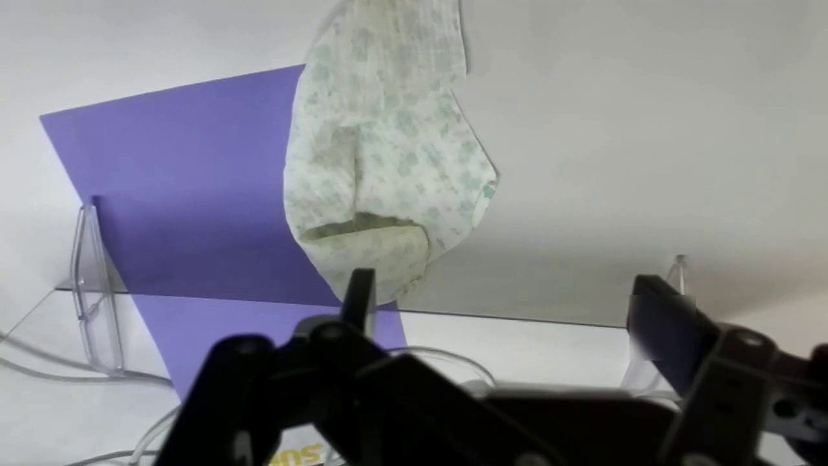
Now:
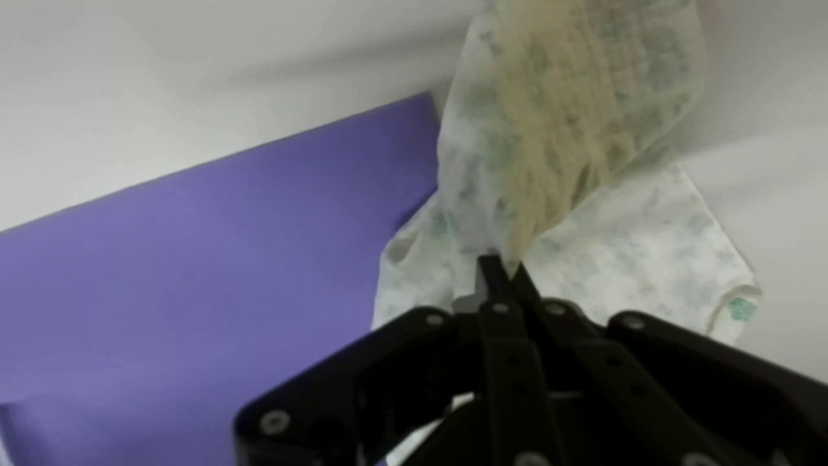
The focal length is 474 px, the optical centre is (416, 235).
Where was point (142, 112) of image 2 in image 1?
[192, 50]
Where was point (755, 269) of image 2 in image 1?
[499, 173]
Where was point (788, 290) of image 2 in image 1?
[518, 187]
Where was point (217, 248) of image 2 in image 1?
[222, 125]
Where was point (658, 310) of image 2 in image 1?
[451, 189]
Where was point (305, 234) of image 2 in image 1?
[268, 124]
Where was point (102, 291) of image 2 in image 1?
[159, 140]
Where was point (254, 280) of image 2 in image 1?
[240, 145]
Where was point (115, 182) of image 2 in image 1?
[173, 83]
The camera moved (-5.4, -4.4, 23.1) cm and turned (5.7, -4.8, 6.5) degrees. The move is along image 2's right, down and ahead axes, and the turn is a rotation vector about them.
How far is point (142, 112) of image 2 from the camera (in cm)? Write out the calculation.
In image 1: (192, 50)
Lens distortion: small
With the camera's turn undone = (192, 50) rotated by (-5.7, 4.8, -6.5) degrees = (229, 130)
Disparity in x = 229 − 142 = 87 px
Pixels from centre = 229 − 416 = -187 px
Depth = (focal length × move right − pixels from centre × move ahead) / disparity = (474 × (-5.4) − (-187) × 23.1) / 87 = (-2559.6 − (-4319.7)) / 87 = 1760.1 / 87 = 20.2 cm
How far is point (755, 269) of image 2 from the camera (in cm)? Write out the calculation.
In image 1: (499, 173)
Lens distortion: small
With the camera's turn undone = (499, 173) rotated by (-5.7, 4.8, -6.5) degrees = (535, 208)
Disparity in x = 535 − 755 = -220 px
Pixels from centre = 535 − 416 = 119 px
Depth = (focal length × move right − pixels from centre × move ahead) / disparity = (474 × (-5.4) − 119 × 23.1) / (-220) = (-2559.6 − 2748.9) / (-220) = -5308.5 / (-220) = 24.1 cm
